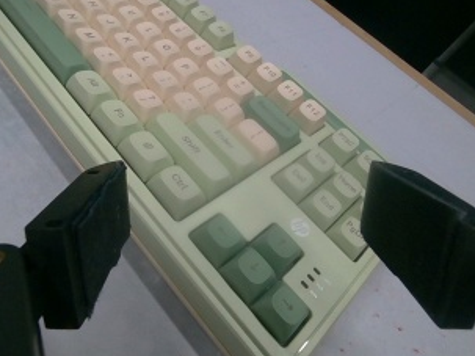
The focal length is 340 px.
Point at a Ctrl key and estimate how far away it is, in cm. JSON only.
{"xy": [176, 192], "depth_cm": 14.8}
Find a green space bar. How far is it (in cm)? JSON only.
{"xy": [61, 57], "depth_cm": 17.5}
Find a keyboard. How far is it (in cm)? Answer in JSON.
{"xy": [157, 94], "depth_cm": 18.6}
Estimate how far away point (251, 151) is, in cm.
18.0
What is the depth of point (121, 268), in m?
0.147
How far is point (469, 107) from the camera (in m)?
1.422
